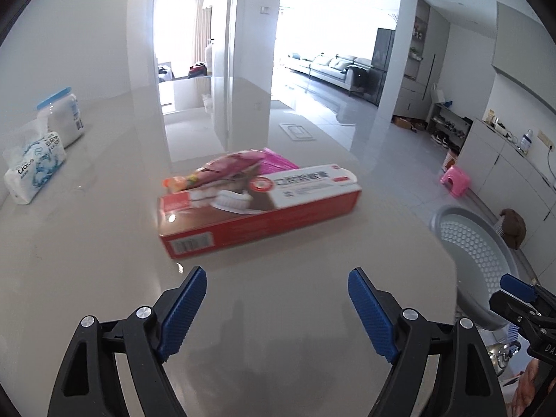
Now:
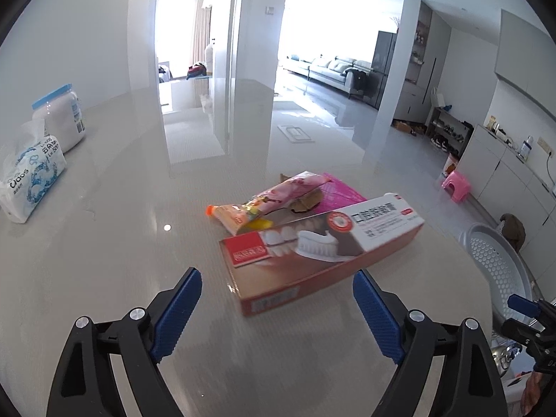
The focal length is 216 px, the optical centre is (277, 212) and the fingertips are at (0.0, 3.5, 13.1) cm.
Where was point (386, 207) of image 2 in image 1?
[317, 175]
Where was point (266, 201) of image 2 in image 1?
[204, 171]
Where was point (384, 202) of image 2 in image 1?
[317, 171]
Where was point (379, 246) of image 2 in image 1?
[296, 205]
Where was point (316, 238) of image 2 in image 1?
[233, 196]
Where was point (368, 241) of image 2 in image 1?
[283, 200]
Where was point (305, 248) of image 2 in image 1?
[221, 203]
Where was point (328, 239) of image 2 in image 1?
[244, 196]
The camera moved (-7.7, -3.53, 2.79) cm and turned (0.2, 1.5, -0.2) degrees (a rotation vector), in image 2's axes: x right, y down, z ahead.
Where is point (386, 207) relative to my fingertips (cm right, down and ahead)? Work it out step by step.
Same point in image 1: (317, 175)
Lens distortion: too large to triangulate
Depth ≈ 20.8 cm
Right of the camera ≈ 11.5 cm
Down from the camera ≈ -0.5 cm
Offset = (right, down, depth) − fingertips = (11.5, -0.5, 20.8) − (0.0, 3.5, 13.1) = (11.5, -4.0, 7.7) cm
If I closed now, would that point be between the fingertips? no
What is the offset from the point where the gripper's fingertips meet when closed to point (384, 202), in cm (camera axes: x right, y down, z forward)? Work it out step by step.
Same point in image 1: (317, 171)
Lens distortion: too large to triangulate
Depth ≈ 21.4 cm
Right of the camera ≈ 11.6 cm
Down from the camera ≈ -1.1 cm
Offset = (right, down, depth) − fingertips = (11.6, -1.1, 21.4) − (0.0, 3.5, 13.1) = (11.6, -4.6, 8.3) cm
If I closed now, would that point be between the fingertips? no
